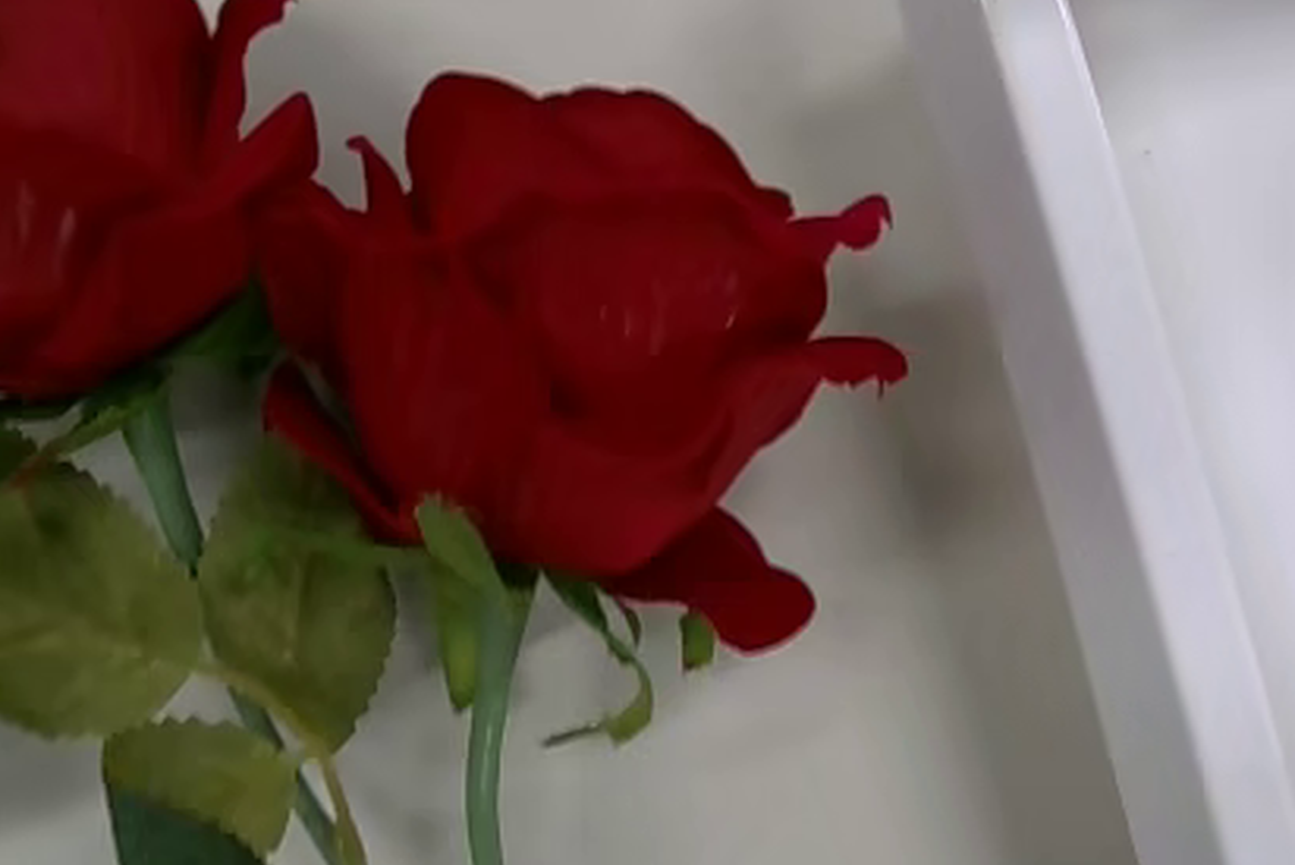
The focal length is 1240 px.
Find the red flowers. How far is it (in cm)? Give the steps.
Pixel: (554, 369)
Opposite edges: (265, 232), (806, 408)
Size in pixels = sqrt((806 - 265)^2 + (408 - 232)^2) = 569 px
Actual size: about 7.1 cm
Distance = focal length * actual size / size in pixels = 1240 * 7.1 / 569 = 15.5 cm
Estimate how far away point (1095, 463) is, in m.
0.174
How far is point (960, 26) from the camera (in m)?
0.172
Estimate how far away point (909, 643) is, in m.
0.212
